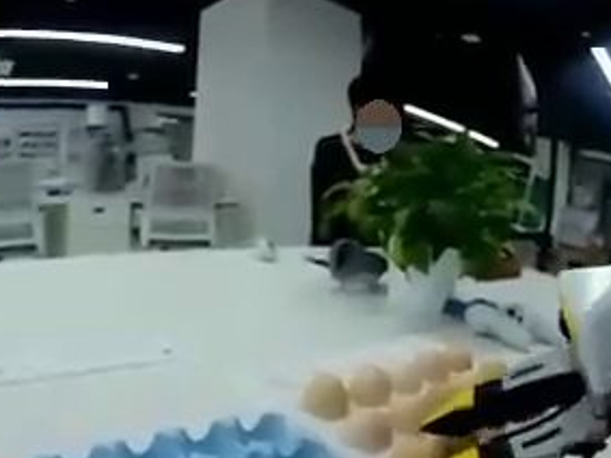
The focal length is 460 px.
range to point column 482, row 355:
65.1cm
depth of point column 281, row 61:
335.8cm
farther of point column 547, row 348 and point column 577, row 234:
point column 577, row 234
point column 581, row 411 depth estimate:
22.7cm
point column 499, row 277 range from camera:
138.2cm
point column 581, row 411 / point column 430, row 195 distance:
57.2cm
